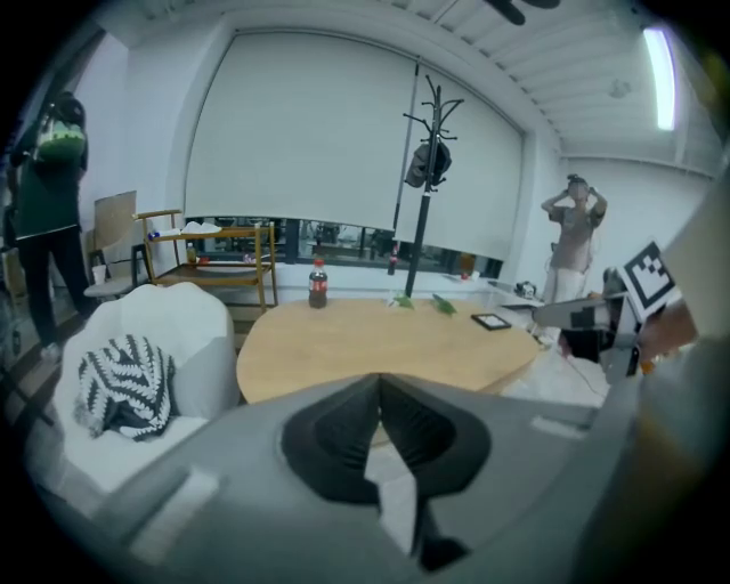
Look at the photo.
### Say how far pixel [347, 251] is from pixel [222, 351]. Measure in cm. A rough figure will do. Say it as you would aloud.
one hundred thirty-three centimetres

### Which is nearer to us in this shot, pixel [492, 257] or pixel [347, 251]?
pixel [347, 251]

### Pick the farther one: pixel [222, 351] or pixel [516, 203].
pixel [516, 203]

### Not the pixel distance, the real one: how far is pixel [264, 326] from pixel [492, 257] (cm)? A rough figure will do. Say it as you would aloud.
two hundred forty-one centimetres

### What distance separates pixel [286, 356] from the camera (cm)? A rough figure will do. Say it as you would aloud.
thirty-three centimetres

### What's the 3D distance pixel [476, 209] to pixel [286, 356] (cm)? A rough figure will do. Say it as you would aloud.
two hundred eight centimetres

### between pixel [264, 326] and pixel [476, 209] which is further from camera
pixel [476, 209]

